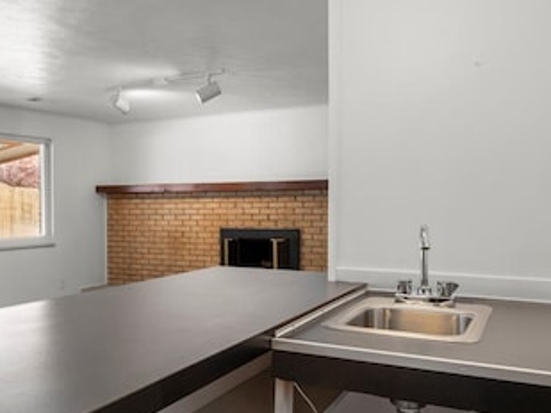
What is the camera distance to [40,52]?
3.53 metres

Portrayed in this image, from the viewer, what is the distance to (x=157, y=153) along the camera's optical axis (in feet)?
22.2

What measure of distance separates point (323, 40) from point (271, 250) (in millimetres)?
3054

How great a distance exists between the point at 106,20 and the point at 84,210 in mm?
4247

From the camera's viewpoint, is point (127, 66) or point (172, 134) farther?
point (172, 134)

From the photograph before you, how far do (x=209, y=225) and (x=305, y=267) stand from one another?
1.34 metres

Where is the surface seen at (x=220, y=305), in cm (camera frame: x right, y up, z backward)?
(-16, -29, -153)

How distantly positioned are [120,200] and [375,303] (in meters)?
5.81

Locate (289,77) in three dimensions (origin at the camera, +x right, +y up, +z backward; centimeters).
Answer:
(11, 110, -452)

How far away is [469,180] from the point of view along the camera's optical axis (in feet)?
6.14

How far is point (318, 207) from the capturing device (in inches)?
229

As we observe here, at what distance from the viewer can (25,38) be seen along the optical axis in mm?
3200

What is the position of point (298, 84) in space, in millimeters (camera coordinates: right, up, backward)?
(199, 1108, -4802)

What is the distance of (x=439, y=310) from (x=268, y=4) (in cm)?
188

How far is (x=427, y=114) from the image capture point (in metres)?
1.93

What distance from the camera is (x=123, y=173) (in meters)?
7.01

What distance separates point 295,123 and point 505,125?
4268mm

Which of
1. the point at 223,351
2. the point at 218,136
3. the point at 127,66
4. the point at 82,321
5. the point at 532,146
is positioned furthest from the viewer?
the point at 218,136

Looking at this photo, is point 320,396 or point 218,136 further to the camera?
point 218,136

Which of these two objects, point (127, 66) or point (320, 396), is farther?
point (127, 66)

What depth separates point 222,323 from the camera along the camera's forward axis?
4.25 feet

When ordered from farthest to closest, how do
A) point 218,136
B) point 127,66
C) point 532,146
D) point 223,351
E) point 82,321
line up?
point 218,136
point 127,66
point 532,146
point 82,321
point 223,351

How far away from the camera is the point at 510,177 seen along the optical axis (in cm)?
182
